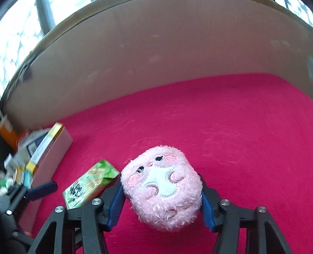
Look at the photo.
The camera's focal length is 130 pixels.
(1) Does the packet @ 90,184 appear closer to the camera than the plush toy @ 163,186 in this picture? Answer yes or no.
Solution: no
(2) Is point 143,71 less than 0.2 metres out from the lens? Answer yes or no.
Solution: no
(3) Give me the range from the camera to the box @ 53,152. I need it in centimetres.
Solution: Looks like 20.3 centimetres.
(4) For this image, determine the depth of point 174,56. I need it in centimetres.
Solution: About 28.5 centimetres from the camera.
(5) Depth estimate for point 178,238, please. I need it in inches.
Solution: The camera is 3.3 inches from point 178,238.
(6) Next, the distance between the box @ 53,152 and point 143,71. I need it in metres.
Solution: Estimated: 0.272 metres.
